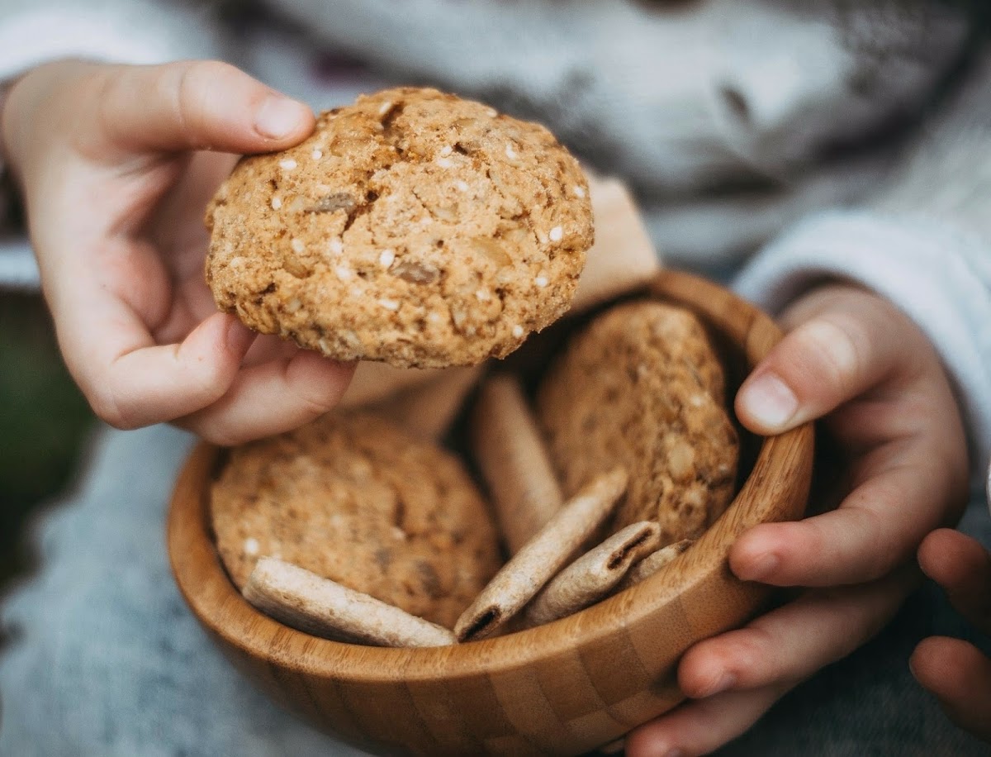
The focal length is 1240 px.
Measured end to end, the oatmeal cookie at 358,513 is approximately 6.8 cm.
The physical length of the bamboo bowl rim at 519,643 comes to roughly 12.7 cm.
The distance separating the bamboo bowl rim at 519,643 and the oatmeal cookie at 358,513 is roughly 6.8 cm.
